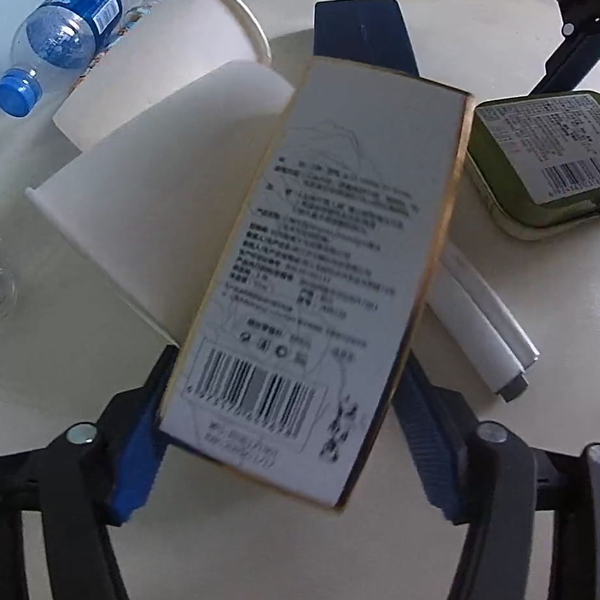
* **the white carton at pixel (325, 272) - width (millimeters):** 45
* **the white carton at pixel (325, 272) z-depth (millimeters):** 83
